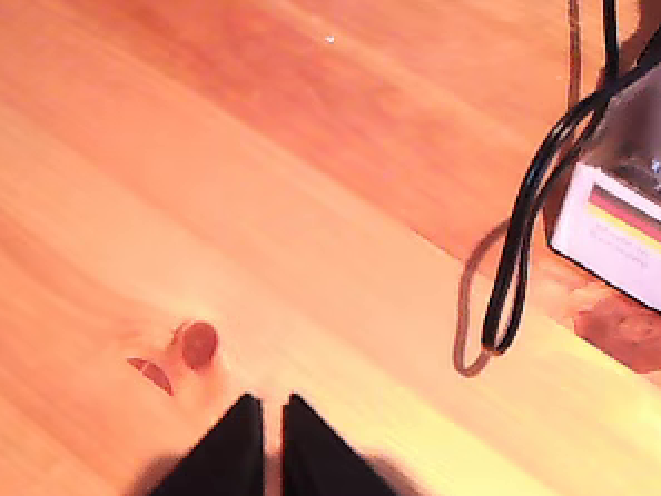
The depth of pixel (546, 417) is 0.31 m.
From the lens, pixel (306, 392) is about 0.32 m away.
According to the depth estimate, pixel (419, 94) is 0.37 m from the camera.
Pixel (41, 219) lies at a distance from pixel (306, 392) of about 0.11 m.
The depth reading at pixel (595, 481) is 0.31 m.
